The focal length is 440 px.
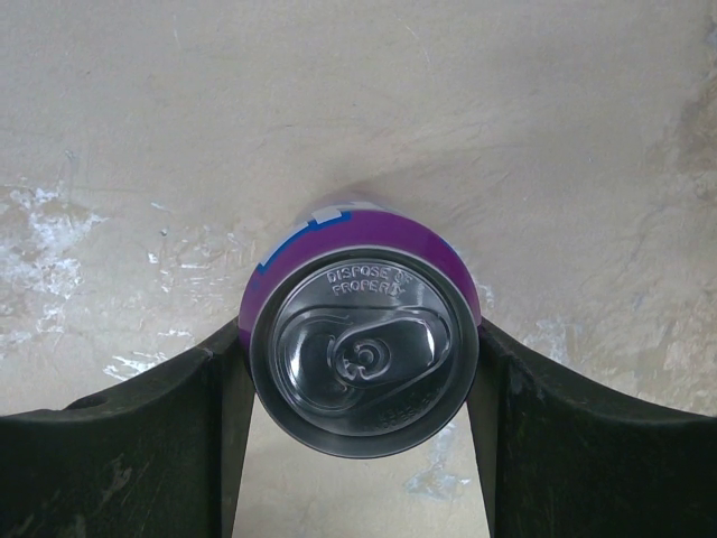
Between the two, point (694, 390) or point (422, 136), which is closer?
point (422, 136)

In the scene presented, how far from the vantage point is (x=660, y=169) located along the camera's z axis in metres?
0.23

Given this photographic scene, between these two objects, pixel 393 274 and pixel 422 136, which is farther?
pixel 422 136

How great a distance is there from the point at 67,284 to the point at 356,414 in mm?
177

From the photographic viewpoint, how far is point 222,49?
20.3 centimetres

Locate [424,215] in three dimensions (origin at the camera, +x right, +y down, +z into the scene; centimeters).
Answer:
(3.0, -3.0, 22.5)

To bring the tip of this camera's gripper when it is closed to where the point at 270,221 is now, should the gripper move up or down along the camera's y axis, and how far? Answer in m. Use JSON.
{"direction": "up", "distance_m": 0.042}

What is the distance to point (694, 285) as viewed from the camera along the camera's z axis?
24.7 cm

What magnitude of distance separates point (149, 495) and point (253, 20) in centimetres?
20.3

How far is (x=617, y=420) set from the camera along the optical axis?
0.06 m

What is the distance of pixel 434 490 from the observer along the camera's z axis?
250 millimetres

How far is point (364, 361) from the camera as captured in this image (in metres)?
0.11

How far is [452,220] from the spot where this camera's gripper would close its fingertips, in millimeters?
100

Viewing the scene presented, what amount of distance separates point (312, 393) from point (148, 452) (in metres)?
0.04

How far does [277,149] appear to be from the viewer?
0.21 m

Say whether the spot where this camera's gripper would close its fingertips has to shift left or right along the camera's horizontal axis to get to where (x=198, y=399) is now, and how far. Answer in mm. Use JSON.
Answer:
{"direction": "left", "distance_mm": 34}

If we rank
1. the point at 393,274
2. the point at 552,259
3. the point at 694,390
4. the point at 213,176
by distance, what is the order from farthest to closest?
the point at 694,390, the point at 552,259, the point at 213,176, the point at 393,274

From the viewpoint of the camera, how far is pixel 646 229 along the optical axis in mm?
238

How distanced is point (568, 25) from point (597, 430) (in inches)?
8.78

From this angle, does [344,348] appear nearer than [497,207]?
Yes

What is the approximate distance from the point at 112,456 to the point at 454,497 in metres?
0.23

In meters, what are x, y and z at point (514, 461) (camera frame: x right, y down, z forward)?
(0.034, 0.043, 0.100)

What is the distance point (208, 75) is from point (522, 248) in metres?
0.18

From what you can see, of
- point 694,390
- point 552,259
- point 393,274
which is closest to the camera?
point 393,274

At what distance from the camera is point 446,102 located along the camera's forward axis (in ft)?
0.71

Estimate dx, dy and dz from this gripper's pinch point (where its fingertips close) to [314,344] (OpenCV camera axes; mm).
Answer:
(-12, 1, -40)

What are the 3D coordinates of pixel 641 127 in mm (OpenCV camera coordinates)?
(145, -78, 229)
